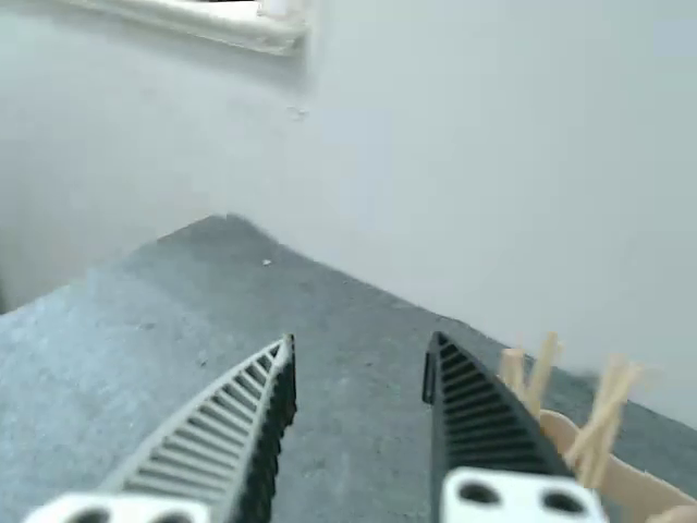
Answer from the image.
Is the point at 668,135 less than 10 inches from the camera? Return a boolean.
False
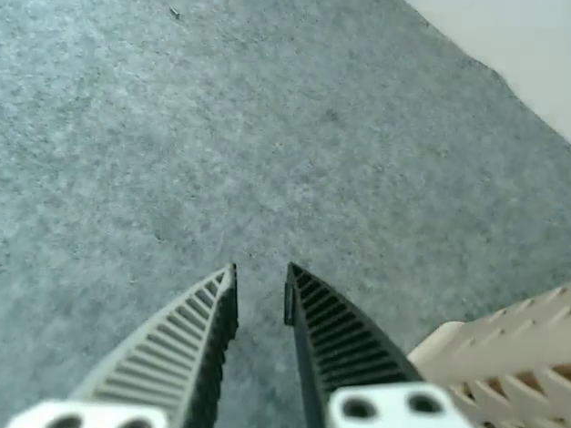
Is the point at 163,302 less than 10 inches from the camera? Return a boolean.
True
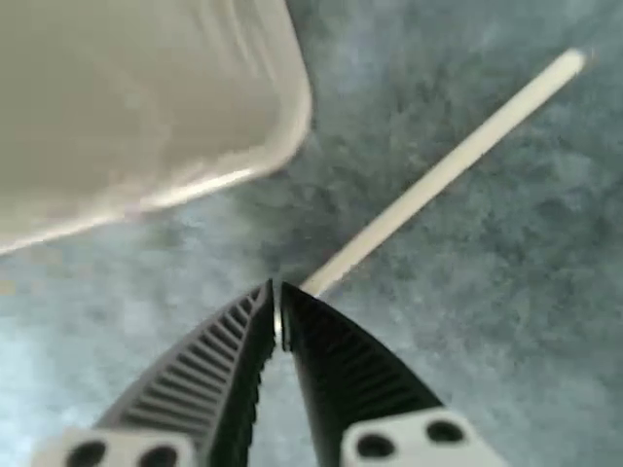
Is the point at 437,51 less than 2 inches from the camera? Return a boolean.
False
